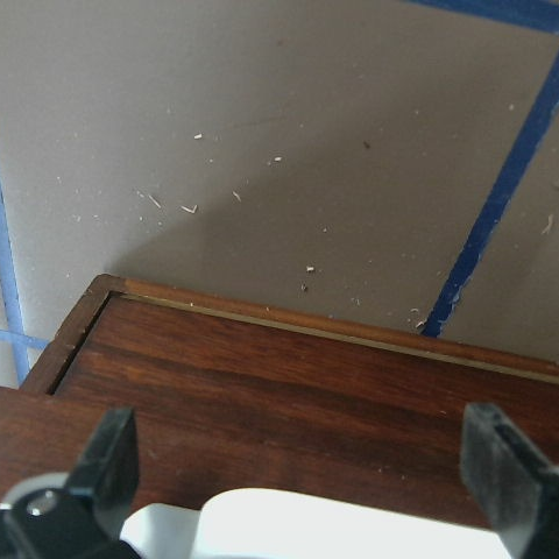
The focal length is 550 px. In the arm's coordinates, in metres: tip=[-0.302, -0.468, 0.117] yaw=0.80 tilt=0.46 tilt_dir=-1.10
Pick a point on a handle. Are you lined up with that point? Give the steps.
Handle: at (333, 524)
Going straight down, the gripper lands at: (327, 209)
Gap right in the image: about 0.013 m
Gap up in the image: about -0.043 m
Image right, in the arm's axes = (cos(yaw), sin(yaw)) = (cos(0.80), sin(0.80)) = (0.697, 0.717)
Image up, in the arm's axes = (-sin(yaw), cos(yaw)) = (-0.717, 0.697)
Move = gap right * image right + gap up * image up = 0.013 * (0.697, 0.717) + (-0.043) * (-0.717, 0.697) = (0.040, -0.021) m
Target = tip + move = (-0.302, -0.468) + (0.040, -0.021) = (-0.262, -0.489) m
Distance to move = sqrt(0.040^2 + (-0.021)^2) = 0.045 m
Lined up (within 0.02 m)? 0.045 >= 0.02, so no
